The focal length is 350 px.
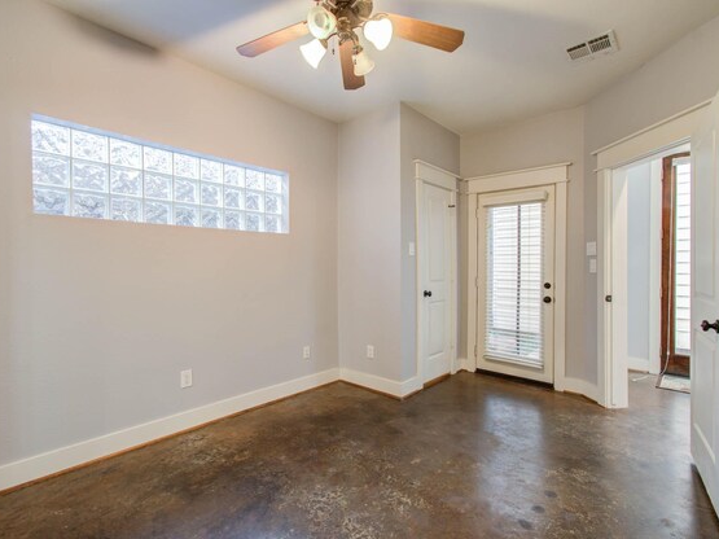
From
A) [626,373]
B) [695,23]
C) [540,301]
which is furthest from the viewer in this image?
[540,301]

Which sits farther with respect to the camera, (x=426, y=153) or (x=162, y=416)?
(x=426, y=153)

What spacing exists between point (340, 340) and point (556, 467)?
7.39 ft

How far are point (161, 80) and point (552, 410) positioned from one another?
13.4 feet

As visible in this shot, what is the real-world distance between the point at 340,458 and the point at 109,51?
3.07 metres

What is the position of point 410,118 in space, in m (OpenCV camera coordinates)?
(0.50, -1.48, 3.44)

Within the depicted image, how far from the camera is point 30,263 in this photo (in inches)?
80.1

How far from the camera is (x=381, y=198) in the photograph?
3.47 m

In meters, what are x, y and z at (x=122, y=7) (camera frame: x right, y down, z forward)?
(-1.41, -1.56, 2.08)

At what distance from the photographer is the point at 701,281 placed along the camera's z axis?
2.02 meters

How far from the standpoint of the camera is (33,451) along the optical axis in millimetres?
2038

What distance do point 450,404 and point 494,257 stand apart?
1753 millimetres

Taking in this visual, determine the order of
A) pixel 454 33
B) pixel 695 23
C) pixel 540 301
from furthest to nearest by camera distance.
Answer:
pixel 540 301 > pixel 695 23 > pixel 454 33

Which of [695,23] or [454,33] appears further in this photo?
[695,23]

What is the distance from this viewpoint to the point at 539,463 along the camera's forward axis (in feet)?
7.35

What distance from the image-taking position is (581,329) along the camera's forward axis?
341 centimetres

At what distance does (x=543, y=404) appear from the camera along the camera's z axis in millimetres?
3171

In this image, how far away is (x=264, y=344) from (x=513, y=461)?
2.16 metres

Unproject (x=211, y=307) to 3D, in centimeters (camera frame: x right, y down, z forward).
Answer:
(-119, 31, 284)

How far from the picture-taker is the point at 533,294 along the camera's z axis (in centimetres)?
374

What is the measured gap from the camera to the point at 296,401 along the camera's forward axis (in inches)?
130

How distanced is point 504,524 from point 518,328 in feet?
8.04

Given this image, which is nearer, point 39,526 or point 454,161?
point 39,526
